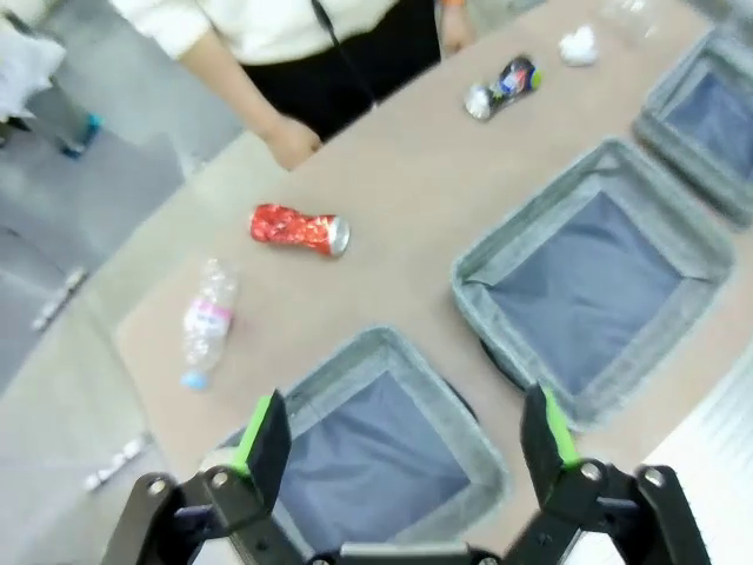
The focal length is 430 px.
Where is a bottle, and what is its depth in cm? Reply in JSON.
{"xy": [207, 318], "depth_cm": 50.7}
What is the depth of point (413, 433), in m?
0.456
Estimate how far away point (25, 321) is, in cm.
187.3
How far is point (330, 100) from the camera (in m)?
0.684
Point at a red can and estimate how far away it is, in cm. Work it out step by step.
Pixel: (275, 224)
Endpoints: (251, 219), (349, 239)
Size in the image = sqrt((349 - 251)^2 + (239 - 219)^2) = 100 px
True size: about 13.1 cm
Depth = focal length * true size / size in the image = 430 * 13.1 / 100 = 56.3 cm
